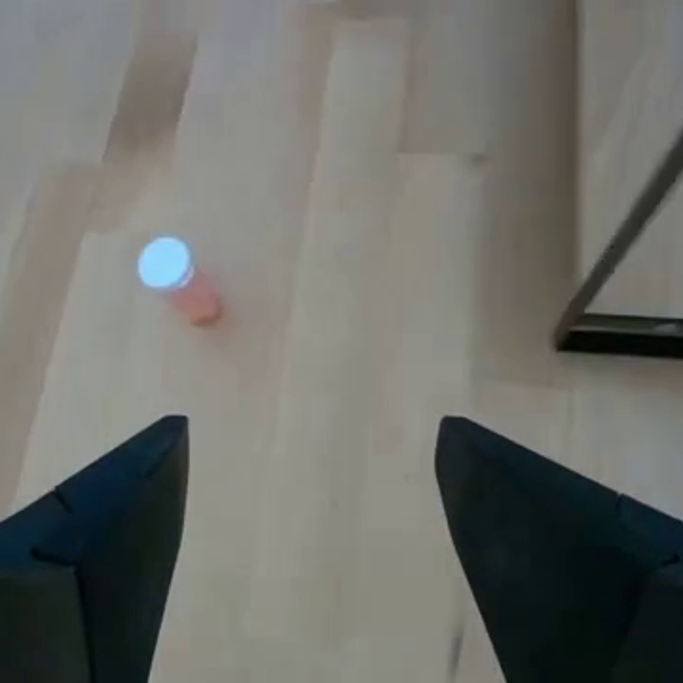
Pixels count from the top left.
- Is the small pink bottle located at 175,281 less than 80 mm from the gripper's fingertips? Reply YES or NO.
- NO
